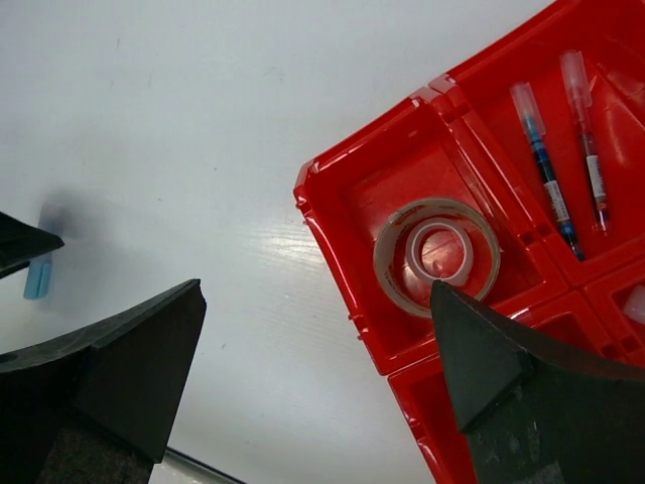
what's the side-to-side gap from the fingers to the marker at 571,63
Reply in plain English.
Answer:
Compared with the fingertips, the marker at 571,63 sits off to the side by 181mm to the right.
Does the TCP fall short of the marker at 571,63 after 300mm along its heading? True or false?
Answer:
false
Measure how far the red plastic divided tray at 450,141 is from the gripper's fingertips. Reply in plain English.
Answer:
The Euclidean distance from the gripper fingertips to the red plastic divided tray at 450,141 is 156mm.
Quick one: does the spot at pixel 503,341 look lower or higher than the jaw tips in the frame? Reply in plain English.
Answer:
In the frame, the spot at pixel 503,341 appears lower than the jaw tips.
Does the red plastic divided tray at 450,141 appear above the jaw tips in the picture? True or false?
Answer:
True.
